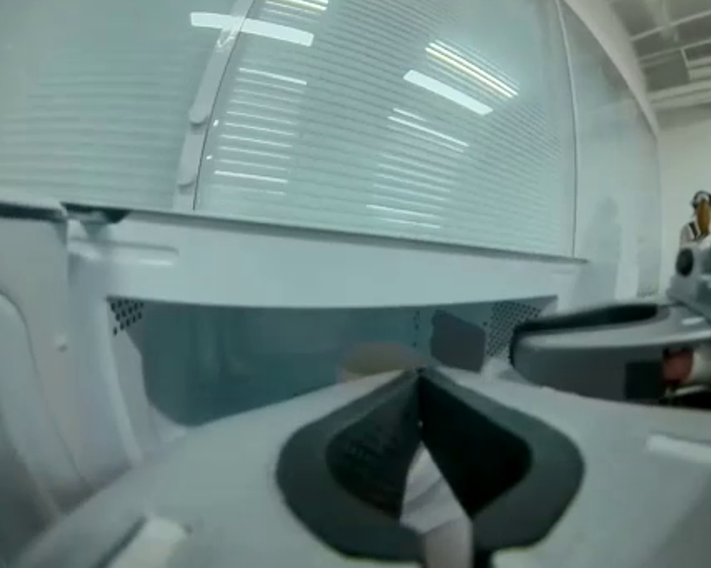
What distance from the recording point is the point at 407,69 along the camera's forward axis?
444mm

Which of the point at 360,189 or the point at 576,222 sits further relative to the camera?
the point at 576,222

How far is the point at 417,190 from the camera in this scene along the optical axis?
1.664 feet

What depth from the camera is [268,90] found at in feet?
1.225

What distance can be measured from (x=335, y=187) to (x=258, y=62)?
0.282 m

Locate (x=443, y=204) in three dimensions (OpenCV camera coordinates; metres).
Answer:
(0.202, -0.185, 0.535)

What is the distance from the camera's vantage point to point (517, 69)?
54.1 cm

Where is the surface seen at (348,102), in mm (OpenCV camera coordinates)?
(-25, -357, 424)

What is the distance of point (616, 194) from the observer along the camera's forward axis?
913 millimetres

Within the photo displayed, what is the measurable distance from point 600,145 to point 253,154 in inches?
60.55

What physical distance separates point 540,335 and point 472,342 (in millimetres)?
214

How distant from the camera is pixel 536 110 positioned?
595 millimetres

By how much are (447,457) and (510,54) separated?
1.046 m

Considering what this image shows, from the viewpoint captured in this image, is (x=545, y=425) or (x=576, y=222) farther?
(x=576, y=222)

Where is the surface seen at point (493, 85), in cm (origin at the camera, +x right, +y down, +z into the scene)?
(38.7, -58.0, 52.3)

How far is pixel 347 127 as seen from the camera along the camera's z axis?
434 millimetres

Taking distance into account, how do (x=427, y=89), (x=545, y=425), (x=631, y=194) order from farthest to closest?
(x=631, y=194)
(x=427, y=89)
(x=545, y=425)

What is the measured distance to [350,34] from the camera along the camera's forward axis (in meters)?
0.389

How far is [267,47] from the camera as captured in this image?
35.0 cm

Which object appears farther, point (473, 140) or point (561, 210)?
point (561, 210)

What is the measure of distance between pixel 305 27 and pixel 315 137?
0.822 ft

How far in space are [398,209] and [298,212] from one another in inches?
8.00

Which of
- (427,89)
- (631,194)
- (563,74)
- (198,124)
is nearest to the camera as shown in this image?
(198,124)
